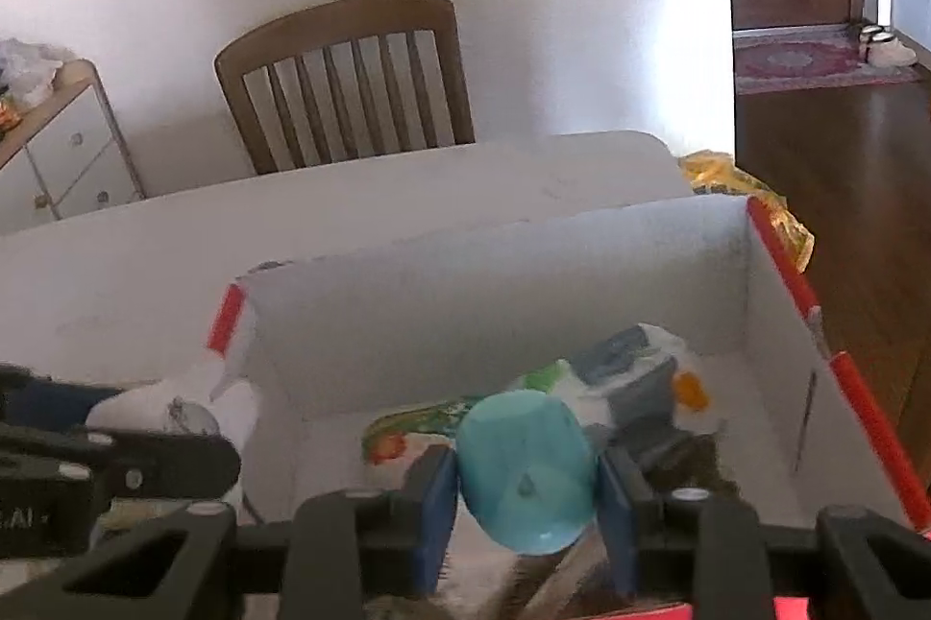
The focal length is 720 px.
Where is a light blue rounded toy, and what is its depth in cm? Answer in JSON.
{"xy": [526, 458], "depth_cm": 13.8}
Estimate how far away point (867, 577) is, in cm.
7.1
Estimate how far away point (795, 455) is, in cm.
33.0
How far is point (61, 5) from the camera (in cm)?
114.4
